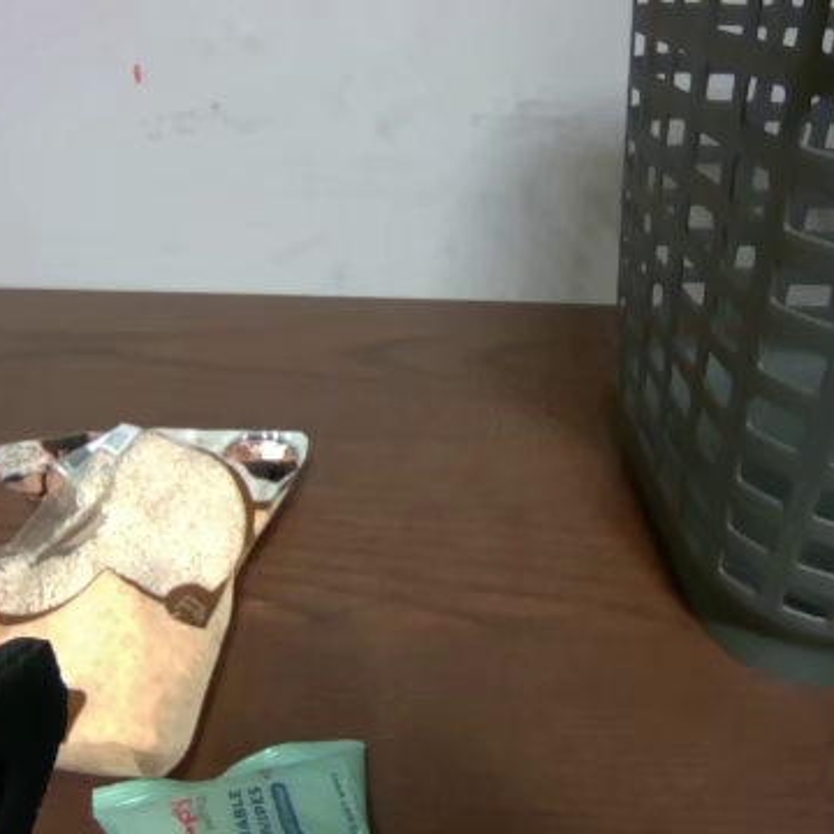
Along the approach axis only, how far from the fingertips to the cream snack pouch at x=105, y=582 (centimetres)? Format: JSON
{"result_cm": 18}

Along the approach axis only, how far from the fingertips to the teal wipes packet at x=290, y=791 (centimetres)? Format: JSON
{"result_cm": 8}

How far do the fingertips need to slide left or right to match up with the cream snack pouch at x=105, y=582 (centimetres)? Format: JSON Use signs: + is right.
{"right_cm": -13}

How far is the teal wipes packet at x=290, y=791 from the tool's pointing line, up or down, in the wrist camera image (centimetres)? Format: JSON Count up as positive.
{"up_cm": -13}

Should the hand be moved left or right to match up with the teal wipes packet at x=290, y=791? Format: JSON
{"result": "left"}

